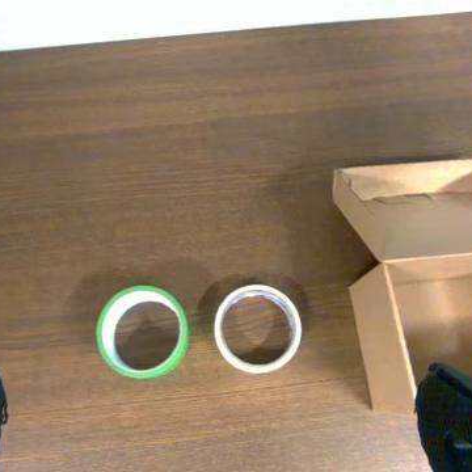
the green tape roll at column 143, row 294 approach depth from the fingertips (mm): 300
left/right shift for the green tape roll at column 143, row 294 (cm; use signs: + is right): -7.9
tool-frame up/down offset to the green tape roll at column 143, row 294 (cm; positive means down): 17.5
